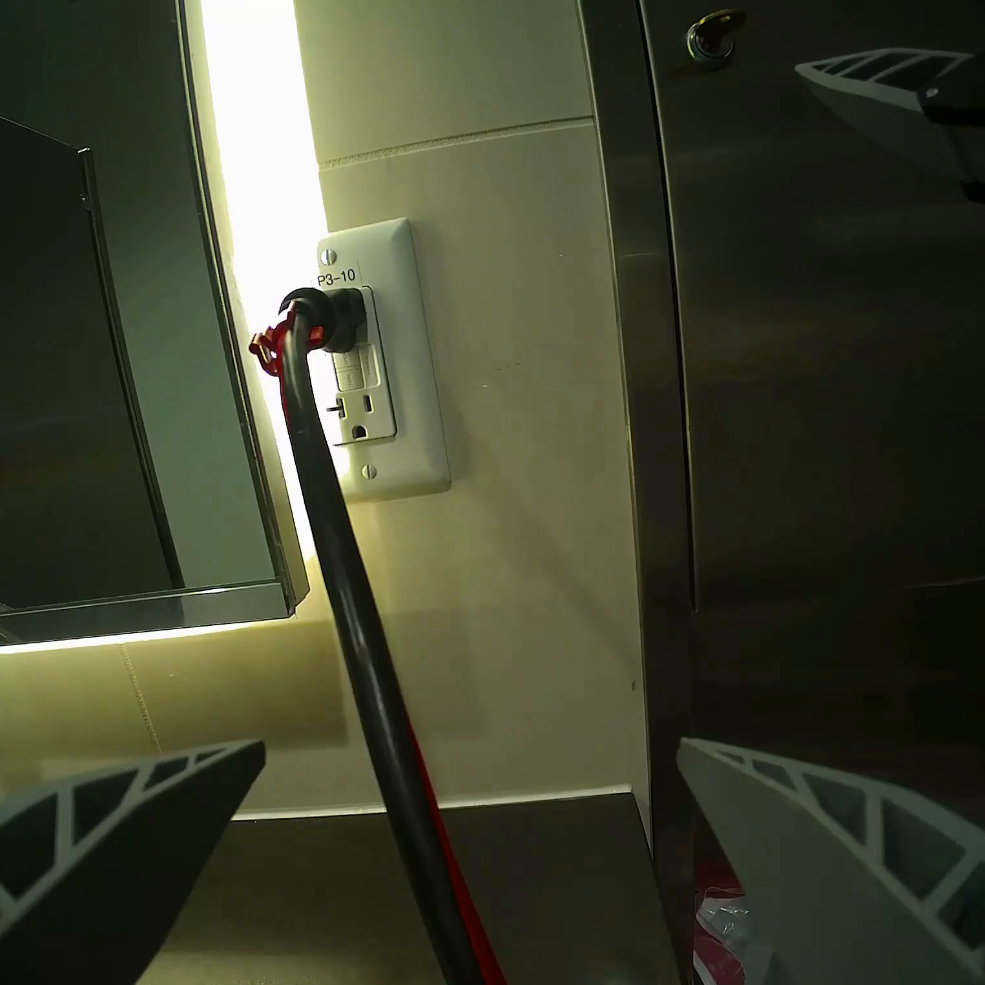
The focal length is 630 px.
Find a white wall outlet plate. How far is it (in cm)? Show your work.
Pixel: (375, 392)
Edges: (349, 229), (393, 496)
Size in pixels = sqrt((393 - 349)**2 + (496 - 229)**2) = 271 px
Actual size ~ 12.1 cm
Distance from the camera = focal length * actual size / size in pixels = 630 * 12.1 / 271 = 28.1 cm
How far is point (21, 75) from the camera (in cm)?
20.2
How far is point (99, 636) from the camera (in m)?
0.270
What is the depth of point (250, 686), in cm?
34.3
